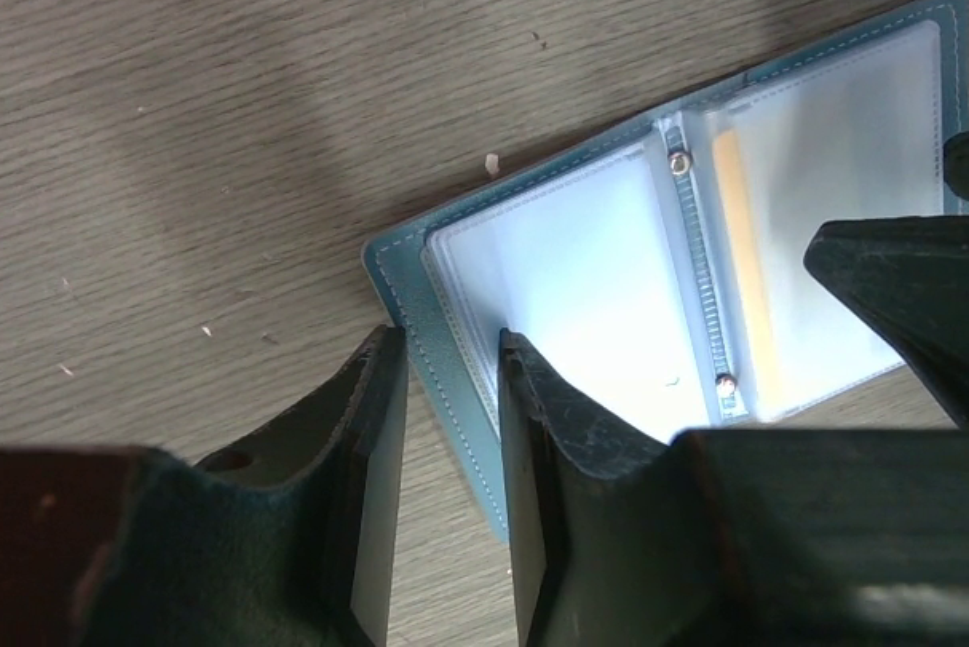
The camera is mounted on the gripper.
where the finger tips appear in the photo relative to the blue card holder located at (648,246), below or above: below
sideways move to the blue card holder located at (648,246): right by 49 millimetres
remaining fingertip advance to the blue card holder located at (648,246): 22 millimetres
